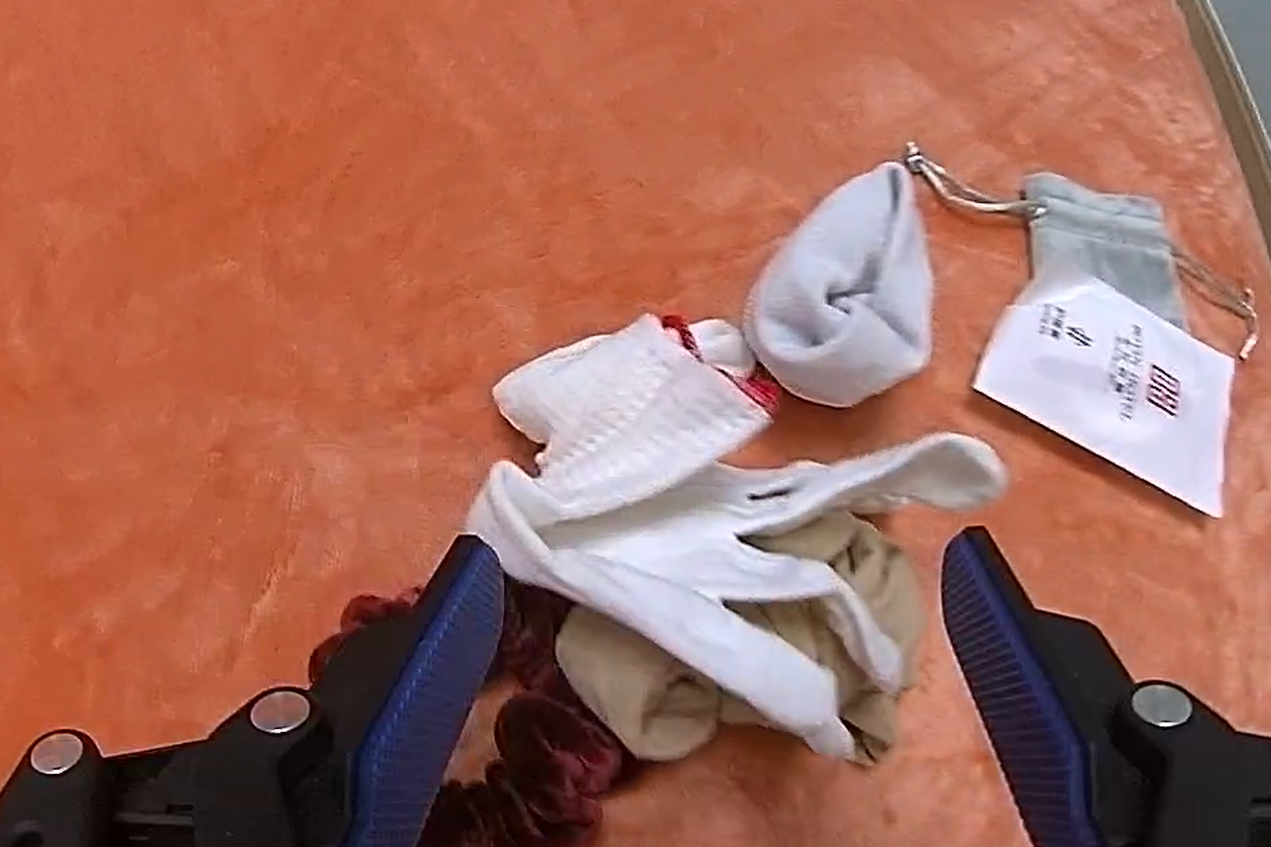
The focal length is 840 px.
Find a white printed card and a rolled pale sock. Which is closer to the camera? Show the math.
White printed card: pixel (1114, 397), depth ≈ 25.6 cm
Rolled pale sock: pixel (842, 309), depth ≈ 20.0 cm
Compare the depths: 20.0 < 25.6
Answer: rolled pale sock
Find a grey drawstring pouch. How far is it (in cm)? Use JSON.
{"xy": [1099, 243], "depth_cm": 29.3}
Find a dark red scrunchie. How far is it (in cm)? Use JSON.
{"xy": [512, 782], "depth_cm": 15.9}
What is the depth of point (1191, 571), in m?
0.25
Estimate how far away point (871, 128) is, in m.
0.30
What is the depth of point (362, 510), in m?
0.19
